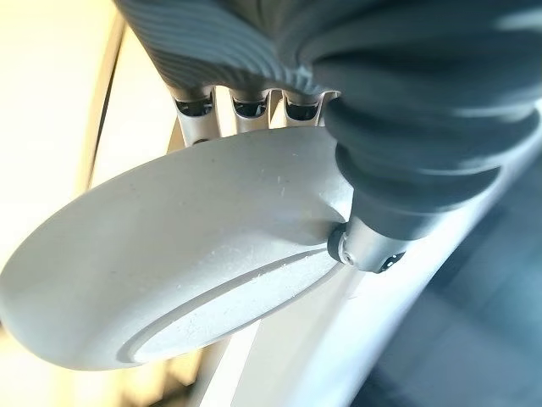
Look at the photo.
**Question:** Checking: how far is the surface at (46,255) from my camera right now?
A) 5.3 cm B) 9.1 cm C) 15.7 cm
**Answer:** B) 9.1 cm

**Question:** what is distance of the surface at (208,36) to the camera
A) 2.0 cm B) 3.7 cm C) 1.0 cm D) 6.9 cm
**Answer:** D) 6.9 cm

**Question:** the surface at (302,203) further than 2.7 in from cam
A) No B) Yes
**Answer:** B) Yes

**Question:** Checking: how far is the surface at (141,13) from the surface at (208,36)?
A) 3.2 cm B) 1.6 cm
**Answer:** B) 1.6 cm

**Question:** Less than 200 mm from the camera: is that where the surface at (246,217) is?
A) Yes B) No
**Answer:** A) Yes

